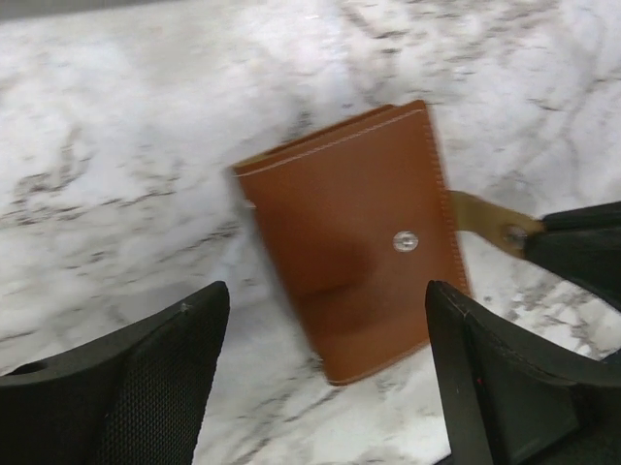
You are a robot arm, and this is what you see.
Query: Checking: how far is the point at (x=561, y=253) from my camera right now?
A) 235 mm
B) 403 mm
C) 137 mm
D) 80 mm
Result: C)
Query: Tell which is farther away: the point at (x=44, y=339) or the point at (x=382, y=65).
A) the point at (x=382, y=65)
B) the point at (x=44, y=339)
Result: A)
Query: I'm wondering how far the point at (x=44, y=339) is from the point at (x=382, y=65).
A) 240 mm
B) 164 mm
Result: B)
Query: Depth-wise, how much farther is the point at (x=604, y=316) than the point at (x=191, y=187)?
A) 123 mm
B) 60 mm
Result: A)
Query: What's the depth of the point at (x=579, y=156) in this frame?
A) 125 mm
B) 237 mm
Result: B)
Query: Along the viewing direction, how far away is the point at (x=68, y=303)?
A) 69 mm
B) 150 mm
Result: B)
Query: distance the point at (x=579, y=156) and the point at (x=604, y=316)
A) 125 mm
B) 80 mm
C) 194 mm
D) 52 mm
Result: A)
